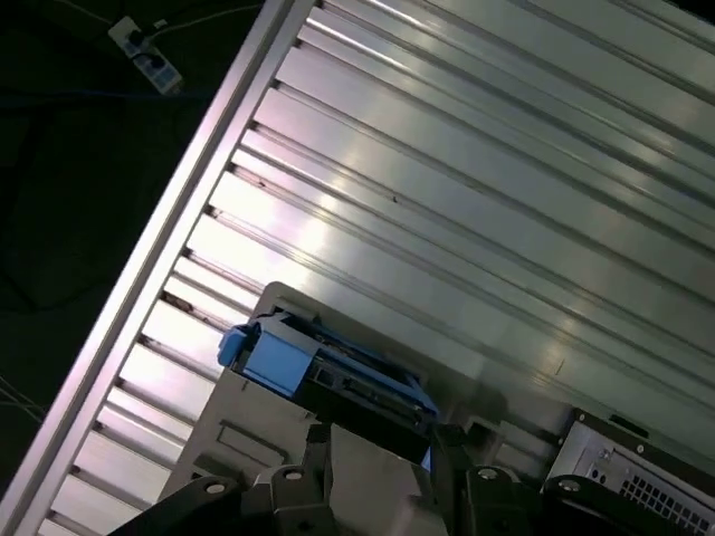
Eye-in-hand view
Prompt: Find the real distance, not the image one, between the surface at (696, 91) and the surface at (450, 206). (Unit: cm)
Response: 23.4cm

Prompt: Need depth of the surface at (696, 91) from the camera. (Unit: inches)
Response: 14.7in

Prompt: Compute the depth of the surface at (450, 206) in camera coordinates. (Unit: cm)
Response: 37.0cm

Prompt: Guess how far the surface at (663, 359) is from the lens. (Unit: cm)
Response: 36.6cm

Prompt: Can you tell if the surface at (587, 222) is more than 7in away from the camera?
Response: Yes

